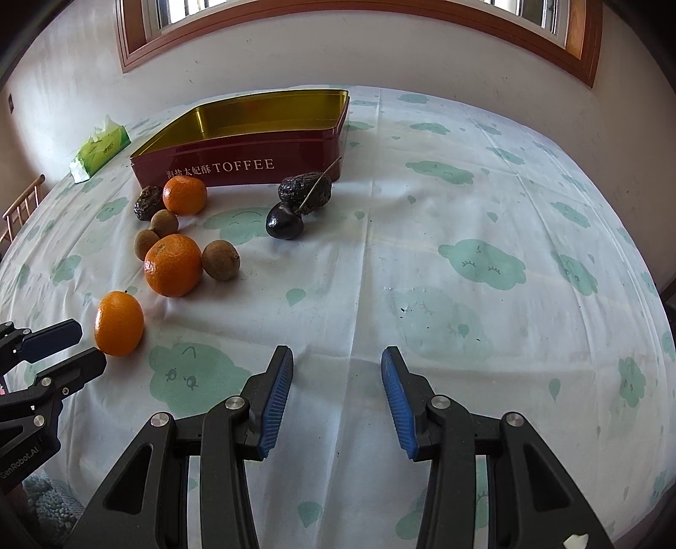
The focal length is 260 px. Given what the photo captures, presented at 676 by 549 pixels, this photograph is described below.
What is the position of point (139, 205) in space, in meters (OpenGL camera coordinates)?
(-0.187, 0.077, -0.185)

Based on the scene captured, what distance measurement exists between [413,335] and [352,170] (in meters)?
0.169

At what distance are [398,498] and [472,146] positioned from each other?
38.5 cm

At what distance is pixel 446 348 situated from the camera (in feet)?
0.426

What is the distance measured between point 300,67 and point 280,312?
707 mm

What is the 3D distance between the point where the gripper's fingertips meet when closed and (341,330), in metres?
0.016

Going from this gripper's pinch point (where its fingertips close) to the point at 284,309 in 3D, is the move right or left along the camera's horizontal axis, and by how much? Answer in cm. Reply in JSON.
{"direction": "left", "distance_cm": 3.1}

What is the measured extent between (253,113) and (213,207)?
21.4cm

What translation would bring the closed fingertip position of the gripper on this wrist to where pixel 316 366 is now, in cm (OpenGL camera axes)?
(-1.2, -0.3, 0.4)

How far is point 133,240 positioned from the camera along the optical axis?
18.2 cm

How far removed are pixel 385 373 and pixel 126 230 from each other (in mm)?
262

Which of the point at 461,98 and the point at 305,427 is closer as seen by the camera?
the point at 305,427

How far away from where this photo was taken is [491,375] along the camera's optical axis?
0.391ft

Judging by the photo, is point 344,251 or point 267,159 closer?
point 344,251

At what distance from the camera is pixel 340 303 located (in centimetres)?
14.6

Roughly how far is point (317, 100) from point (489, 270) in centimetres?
30.3

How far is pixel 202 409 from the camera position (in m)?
0.110

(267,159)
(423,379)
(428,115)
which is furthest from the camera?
(428,115)

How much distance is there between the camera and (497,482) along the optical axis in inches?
1.90

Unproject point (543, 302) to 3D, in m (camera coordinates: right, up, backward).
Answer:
(0.148, -0.011, -0.144)

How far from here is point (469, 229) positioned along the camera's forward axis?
0.602ft

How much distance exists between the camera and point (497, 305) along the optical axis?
14.4 cm

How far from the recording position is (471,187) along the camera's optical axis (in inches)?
8.65

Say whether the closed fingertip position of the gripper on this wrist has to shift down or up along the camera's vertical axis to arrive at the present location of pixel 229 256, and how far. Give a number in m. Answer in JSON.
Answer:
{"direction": "up", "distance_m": 0.055}

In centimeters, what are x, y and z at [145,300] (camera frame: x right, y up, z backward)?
(-13.5, -0.9, -14.7)

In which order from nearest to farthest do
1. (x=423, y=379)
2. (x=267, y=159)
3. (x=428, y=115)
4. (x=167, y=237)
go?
1. (x=423, y=379)
2. (x=167, y=237)
3. (x=267, y=159)
4. (x=428, y=115)

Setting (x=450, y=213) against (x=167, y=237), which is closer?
(x=167, y=237)
